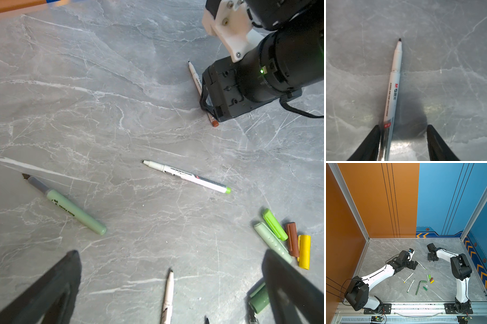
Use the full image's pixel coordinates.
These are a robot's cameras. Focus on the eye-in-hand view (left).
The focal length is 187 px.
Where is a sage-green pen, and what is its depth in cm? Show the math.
Location: (70, 207)
Opposite edges: (22, 173), (105, 232)
Apparent size = sqrt((105 - 22)^2 + (232 - 173)^2) = 102 px
Actual size: about 12.3 cm
Depth = focal length * actual size / apparent size = 187 * 12.3 / 102 = 22.6 cm
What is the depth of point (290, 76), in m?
0.165
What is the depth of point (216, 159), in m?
0.289
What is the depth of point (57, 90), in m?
0.282
